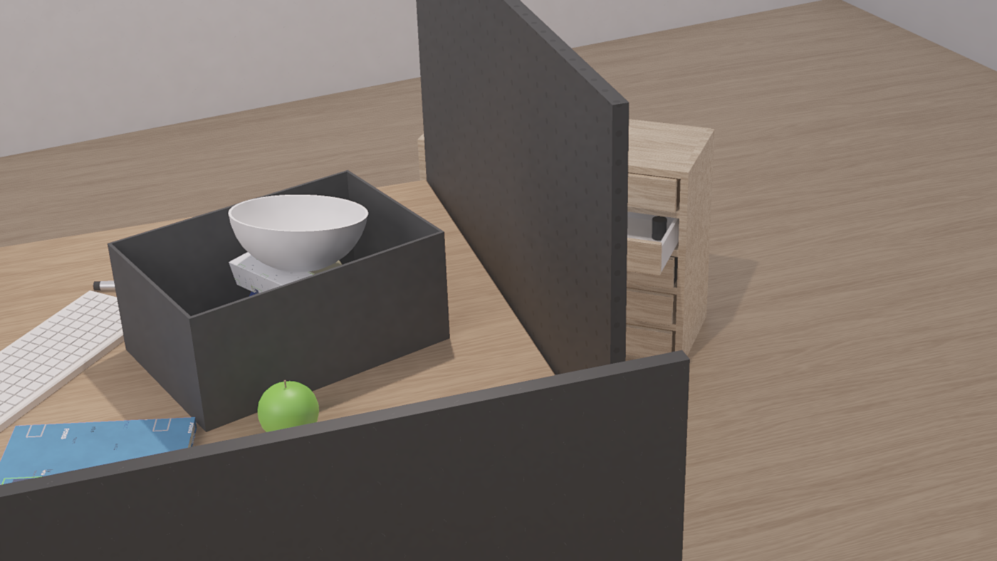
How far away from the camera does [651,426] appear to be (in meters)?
1.60

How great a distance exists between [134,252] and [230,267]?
155 mm

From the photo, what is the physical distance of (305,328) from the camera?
196.3 cm

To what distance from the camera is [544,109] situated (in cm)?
188.3

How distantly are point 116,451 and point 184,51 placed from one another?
3.29 meters

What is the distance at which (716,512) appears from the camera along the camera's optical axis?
311.7 centimetres

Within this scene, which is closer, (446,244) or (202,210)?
(446,244)

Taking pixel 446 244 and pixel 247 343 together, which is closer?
pixel 247 343

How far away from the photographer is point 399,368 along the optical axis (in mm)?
2055

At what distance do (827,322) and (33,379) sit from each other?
2284mm

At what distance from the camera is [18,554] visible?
1.43m

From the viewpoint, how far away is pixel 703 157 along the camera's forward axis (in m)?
3.50

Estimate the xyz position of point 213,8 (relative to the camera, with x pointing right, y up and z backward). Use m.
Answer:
(-0.942, 0.900, -4.937)

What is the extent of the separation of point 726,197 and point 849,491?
144.3 centimetres

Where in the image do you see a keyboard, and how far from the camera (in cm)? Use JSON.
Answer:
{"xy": [56, 353], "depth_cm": 208.5}

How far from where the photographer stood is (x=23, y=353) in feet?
6.84

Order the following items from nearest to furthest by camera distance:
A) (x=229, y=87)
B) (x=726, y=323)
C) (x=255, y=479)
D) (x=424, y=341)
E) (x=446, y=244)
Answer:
(x=255, y=479), (x=424, y=341), (x=446, y=244), (x=726, y=323), (x=229, y=87)

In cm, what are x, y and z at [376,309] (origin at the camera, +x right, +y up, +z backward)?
(-16.5, -3.9, -202.1)
